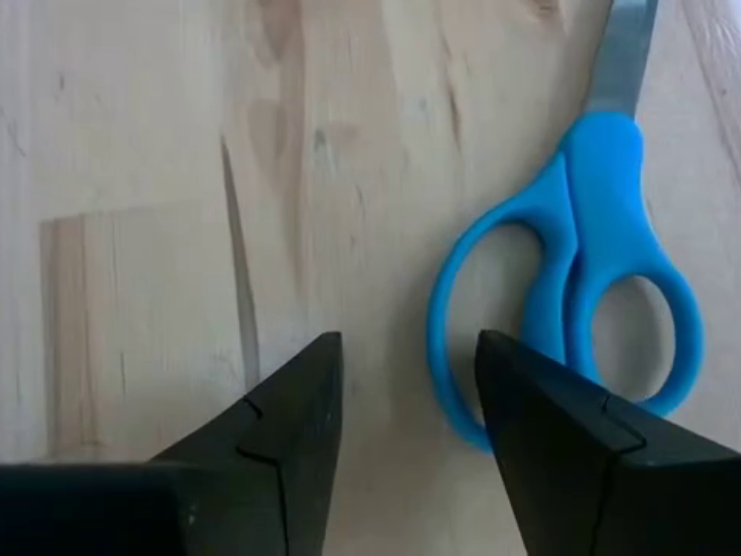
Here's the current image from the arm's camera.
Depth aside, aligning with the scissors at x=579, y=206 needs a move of 1.5 in right and 1.2 in up.
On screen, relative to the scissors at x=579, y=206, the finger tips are lower.
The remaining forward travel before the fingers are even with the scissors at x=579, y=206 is 0.8 in.
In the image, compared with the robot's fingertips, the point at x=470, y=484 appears lower.
